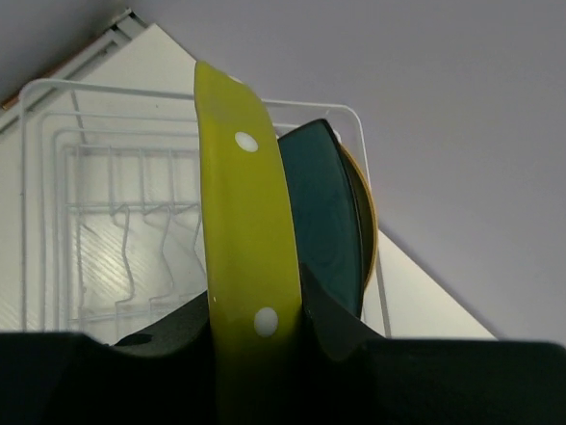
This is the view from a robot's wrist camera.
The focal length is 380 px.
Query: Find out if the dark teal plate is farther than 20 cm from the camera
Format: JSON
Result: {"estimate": true}
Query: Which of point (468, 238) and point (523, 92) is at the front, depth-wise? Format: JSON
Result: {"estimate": "point (523, 92)"}
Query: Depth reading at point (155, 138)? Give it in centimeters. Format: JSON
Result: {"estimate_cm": 43.4}
